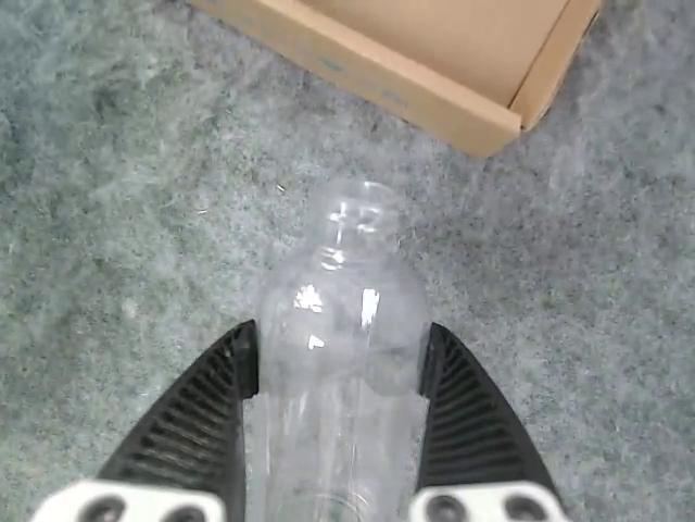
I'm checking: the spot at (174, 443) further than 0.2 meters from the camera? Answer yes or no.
No.
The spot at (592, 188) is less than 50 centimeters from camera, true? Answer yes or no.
Yes.
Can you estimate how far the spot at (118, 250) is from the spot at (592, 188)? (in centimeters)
About 19.1 centimeters.
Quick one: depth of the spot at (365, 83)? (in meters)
About 0.168 meters.
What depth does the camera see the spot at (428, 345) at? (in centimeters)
About 13.1 centimeters.
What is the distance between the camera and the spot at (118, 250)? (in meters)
About 0.202 meters.
